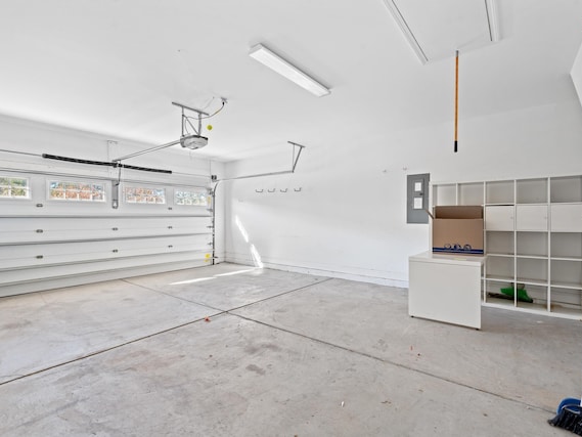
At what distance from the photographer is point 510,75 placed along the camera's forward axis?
3.08 meters

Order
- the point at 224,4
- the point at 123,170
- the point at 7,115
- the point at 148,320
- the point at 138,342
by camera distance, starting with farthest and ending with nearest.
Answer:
the point at 123,170
the point at 7,115
the point at 148,320
the point at 138,342
the point at 224,4

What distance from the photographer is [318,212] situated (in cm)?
609

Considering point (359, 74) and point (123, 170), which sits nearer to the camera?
point (359, 74)

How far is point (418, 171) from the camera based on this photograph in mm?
4835

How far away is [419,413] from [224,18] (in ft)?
10.2

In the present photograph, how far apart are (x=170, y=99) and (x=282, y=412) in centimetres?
369

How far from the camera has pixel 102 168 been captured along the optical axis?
5579 mm

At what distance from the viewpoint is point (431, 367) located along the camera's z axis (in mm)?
2346

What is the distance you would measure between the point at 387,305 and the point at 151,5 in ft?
13.4

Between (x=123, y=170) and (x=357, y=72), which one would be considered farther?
(x=123, y=170)

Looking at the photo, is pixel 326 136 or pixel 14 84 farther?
pixel 326 136

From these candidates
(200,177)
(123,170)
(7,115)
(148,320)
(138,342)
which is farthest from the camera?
(200,177)

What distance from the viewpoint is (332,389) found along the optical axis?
207 cm

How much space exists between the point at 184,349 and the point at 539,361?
312 centimetres

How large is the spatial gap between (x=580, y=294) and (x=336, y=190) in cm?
385

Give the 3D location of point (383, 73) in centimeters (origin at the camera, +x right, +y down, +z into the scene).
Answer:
(98, -154, 305)

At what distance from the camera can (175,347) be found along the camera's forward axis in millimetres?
2755

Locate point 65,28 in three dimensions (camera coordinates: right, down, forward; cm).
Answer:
(-182, -154, 236)

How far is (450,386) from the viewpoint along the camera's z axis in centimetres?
209

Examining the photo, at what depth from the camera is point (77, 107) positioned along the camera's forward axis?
406 cm

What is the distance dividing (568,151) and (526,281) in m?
1.82

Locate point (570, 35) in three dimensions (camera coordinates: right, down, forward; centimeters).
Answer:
(233, -152, 237)
